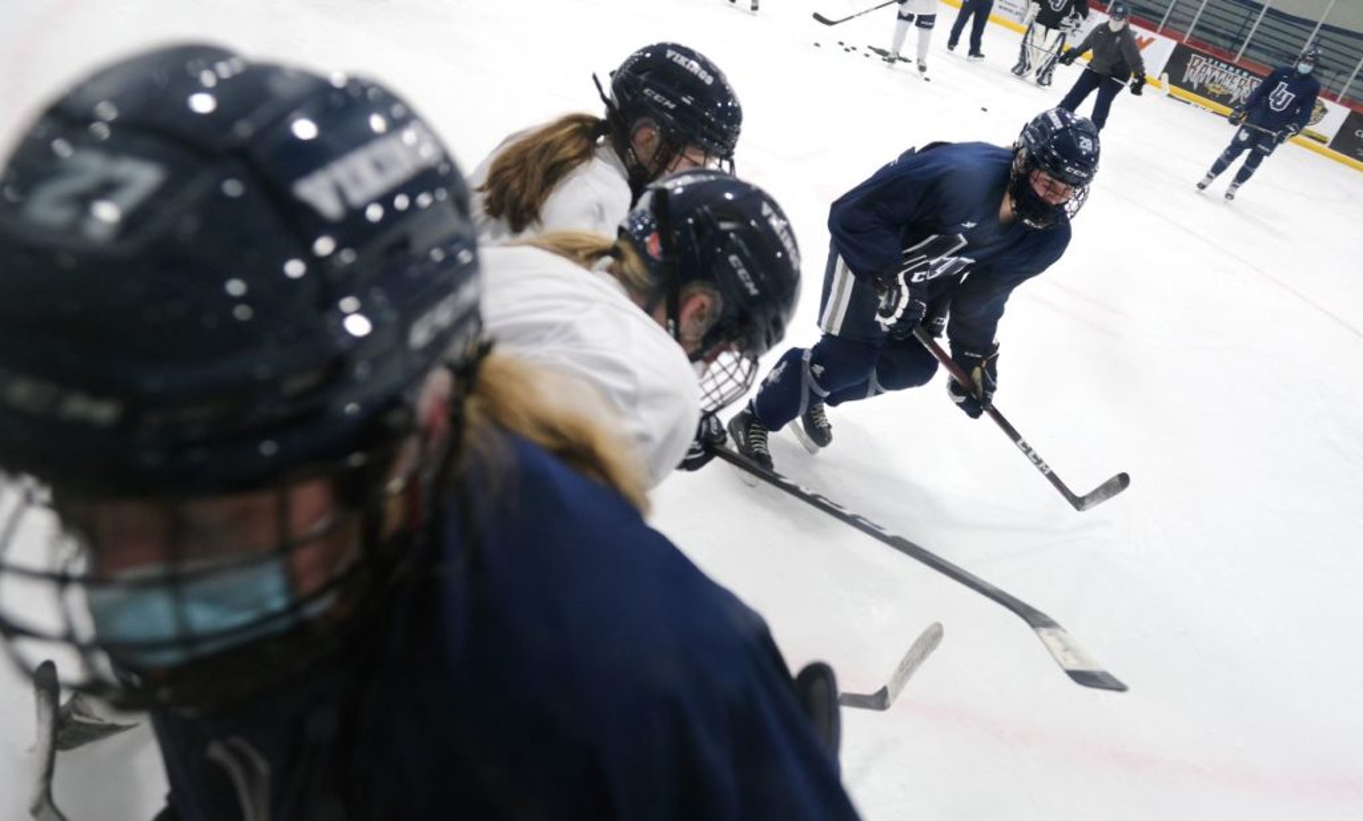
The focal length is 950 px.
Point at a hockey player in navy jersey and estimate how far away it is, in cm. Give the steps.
Location: (927, 273)
Endpoints: (742, 453), (1082, 117)
Span in pixels = √((1082 − 742)² + (453 − 117)²) = 478 px
Real span ≈ 126.9 cm
Depth = focal length × real span ÷ span in pixels = 950 × 126.9 ÷ 478 = 252.2 cm
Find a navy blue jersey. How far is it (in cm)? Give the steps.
Location: (947, 233)
Endpoints: (853, 189), (1036, 274)
Span in pixels = √((1036 − 853)² + (274 − 189)²) = 202 px
Real span ≈ 52.6 cm
Depth = focal length × real span ÷ span in pixels = 950 × 52.6 ÷ 202 = 247.4 cm
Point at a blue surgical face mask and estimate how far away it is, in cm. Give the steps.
Location: (192, 612)
Endpoints: (95, 630), (316, 607)
Span in pixels = √((316 − 95)² + (630 − 607)²) = 222 px
Real span ≈ 16.7 cm
Depth = focal length × real span ÷ span in pixels = 950 × 16.7 ÷ 222 = 71.5 cm
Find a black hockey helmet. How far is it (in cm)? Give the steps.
Location: (722, 260)
Endpoints: (688, 173), (751, 383)
Span in pixels = √((751 − 688)² + (383 − 173)²) = 219 px
Real span ≈ 33.4 cm
Depth = focal length × real span ÷ span in pixels = 950 × 33.4 ÷ 219 = 144.9 cm
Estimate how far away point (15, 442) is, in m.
0.661
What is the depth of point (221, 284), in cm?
65.5
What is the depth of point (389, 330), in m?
0.713
